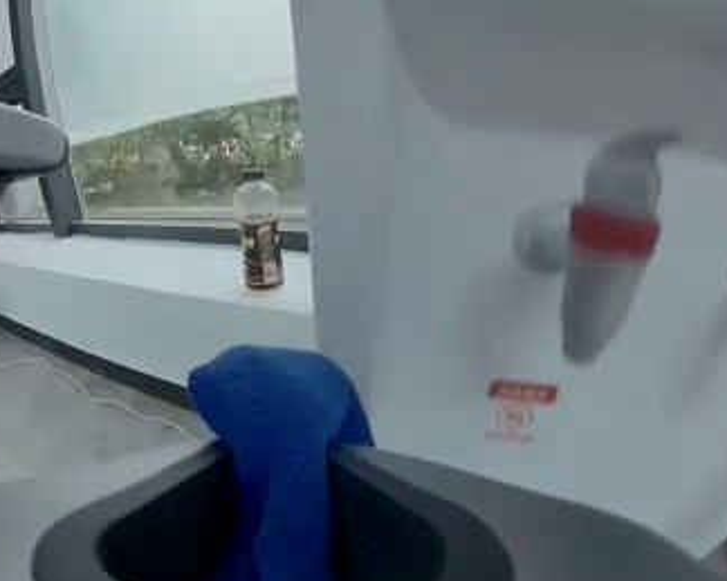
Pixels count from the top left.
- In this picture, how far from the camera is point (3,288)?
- About 0.873 m.
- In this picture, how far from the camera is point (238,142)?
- About 0.858 m.
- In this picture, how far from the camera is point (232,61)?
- About 0.728 m.
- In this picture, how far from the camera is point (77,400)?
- About 0.793 m.
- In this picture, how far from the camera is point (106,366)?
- About 0.864 m.
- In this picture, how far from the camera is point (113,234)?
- About 0.981 m.
